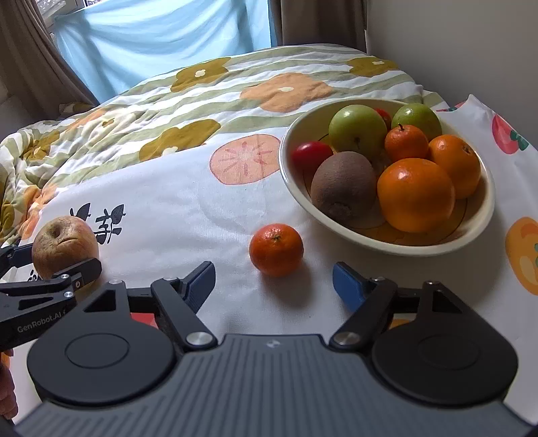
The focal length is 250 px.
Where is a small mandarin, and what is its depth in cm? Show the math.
Pixel: (276, 249)
Endpoints: (249, 255), (303, 245)
Span in pixels = √((303 − 249)² + (255 − 245)²) = 55 px
True span ≈ 3.7 cm
Depth = focal length × true span / span in pixels = 250 × 3.7 / 55 = 16.8 cm
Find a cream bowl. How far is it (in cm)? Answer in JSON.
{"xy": [404, 247], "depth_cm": 13.8}
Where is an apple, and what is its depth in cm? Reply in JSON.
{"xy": [64, 245], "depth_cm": 15.2}
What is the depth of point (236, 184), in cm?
24.3
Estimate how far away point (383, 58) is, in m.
1.067
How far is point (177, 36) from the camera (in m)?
1.145
